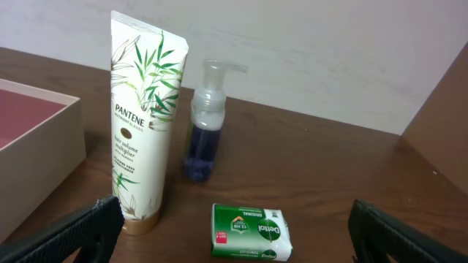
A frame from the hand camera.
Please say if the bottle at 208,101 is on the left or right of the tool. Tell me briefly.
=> Looks like left.
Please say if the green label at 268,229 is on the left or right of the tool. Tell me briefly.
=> Looks like right.
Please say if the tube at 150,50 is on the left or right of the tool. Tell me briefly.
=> Looks like left.
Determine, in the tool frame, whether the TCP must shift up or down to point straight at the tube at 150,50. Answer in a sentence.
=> It's up in the gripper's frame.
